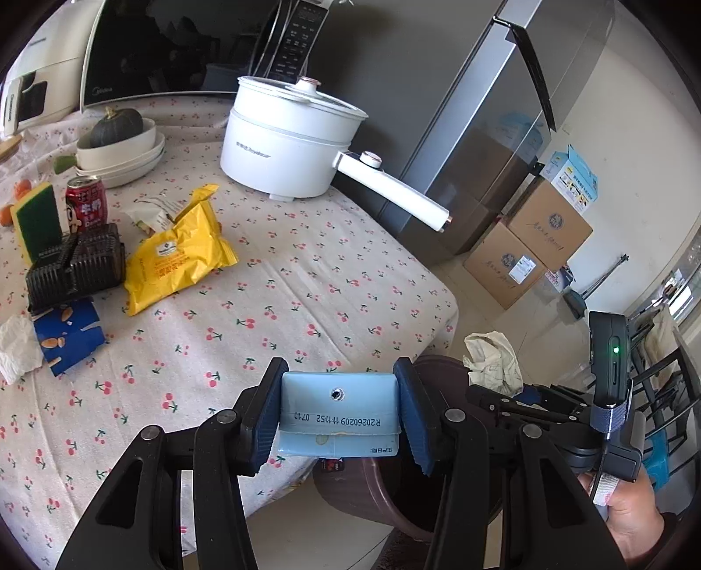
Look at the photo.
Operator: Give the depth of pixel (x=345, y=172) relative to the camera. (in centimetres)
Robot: 41.6 cm
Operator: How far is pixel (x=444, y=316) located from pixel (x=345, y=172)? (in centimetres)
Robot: 27.9 cm
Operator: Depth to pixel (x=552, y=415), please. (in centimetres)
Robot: 13.6 cm
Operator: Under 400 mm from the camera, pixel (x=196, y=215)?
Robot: yes
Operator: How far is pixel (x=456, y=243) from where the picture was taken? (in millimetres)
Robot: 1026 mm
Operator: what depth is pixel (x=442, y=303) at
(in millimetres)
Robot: 401 mm
